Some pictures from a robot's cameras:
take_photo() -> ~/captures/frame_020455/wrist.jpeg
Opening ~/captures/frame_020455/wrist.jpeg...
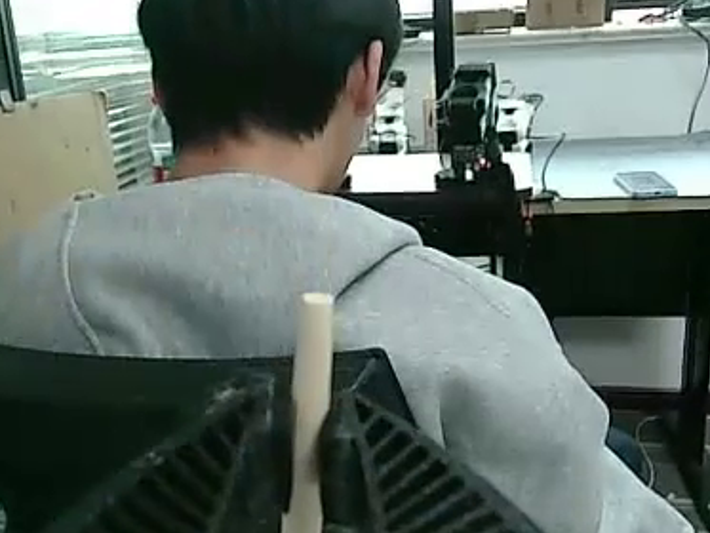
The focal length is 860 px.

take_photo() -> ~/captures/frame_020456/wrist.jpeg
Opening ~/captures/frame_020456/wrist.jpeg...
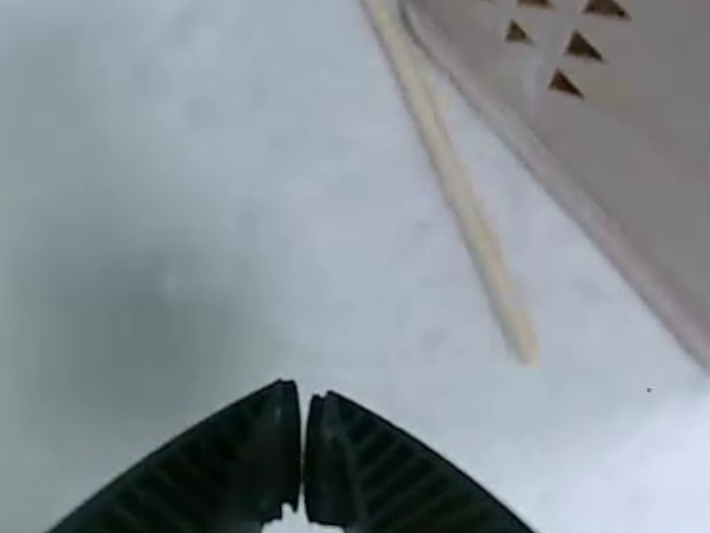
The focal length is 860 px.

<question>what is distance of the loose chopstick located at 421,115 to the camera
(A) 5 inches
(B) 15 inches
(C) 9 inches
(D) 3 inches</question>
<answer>C</answer>
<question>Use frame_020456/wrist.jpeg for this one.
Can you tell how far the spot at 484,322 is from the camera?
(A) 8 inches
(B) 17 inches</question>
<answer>A</answer>
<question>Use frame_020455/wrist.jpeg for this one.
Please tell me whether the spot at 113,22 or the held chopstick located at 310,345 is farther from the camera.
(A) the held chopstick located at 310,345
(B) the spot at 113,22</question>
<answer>B</answer>
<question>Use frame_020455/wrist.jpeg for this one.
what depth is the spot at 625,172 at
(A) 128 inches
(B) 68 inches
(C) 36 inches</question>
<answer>B</answer>
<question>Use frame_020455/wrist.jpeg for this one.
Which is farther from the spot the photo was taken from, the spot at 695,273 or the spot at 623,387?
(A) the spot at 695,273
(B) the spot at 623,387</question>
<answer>B</answer>
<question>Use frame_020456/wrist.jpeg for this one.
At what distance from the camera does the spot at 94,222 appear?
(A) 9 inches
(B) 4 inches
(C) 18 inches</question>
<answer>A</answer>
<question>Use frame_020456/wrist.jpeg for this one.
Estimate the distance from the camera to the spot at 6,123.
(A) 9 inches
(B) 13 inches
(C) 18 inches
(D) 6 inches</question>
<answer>A</answer>
